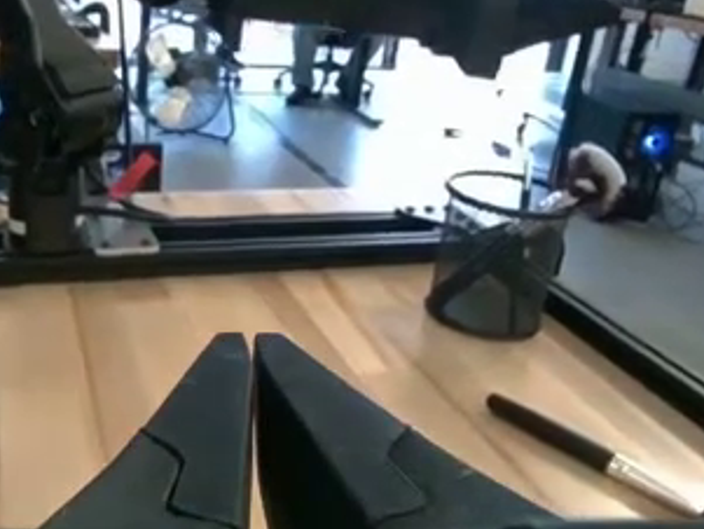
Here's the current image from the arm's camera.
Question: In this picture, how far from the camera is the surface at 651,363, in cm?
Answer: 53.4 centimeters.

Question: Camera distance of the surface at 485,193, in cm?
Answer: 56.5 centimeters.

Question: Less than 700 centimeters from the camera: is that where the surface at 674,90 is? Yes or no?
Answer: Yes.

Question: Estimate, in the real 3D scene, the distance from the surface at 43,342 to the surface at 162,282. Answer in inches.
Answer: 4.7 inches.

